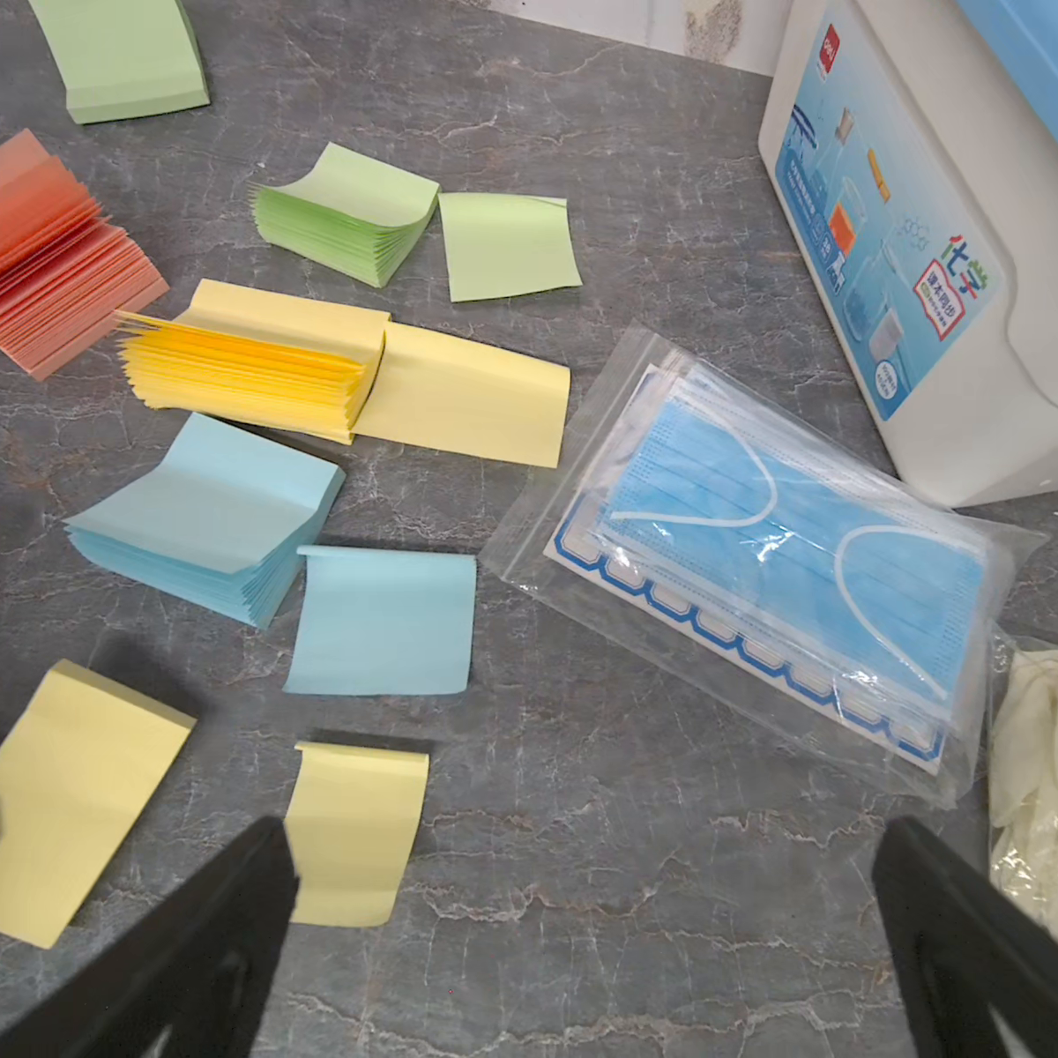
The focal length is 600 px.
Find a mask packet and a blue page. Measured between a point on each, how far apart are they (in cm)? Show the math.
Mask packet: at (773, 568), depth ~ 29.3 cm
Blue page: at (379, 624), depth ~ 27.5 cm
Gap in the image plane ~ 18.9 cm
Depth gap = 29.3 - 27.5 = 1.8 cm
Total distance = sqrt(gap in the image plane**2 + depth gap**2) = sqrt(18.9**2 + 1.8**2) = 19.0 cm
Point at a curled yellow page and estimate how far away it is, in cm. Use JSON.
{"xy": [356, 830], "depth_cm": 24.2}
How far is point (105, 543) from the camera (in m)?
0.249
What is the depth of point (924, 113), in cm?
24.7
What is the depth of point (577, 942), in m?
0.236
